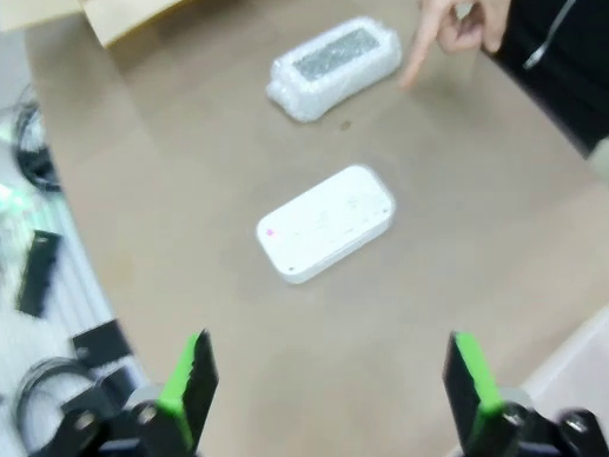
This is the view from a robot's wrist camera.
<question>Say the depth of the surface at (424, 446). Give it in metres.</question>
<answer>0.393 metres</answer>
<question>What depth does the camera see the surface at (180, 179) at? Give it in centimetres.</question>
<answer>51.3 centimetres</answer>
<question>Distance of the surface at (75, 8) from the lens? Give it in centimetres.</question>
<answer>51.1 centimetres</answer>
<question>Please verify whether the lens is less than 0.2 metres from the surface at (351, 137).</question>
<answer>nope</answer>
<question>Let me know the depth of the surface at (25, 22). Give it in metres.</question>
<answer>0.474 metres</answer>
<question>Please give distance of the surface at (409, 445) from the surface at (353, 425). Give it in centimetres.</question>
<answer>6.2 centimetres</answer>
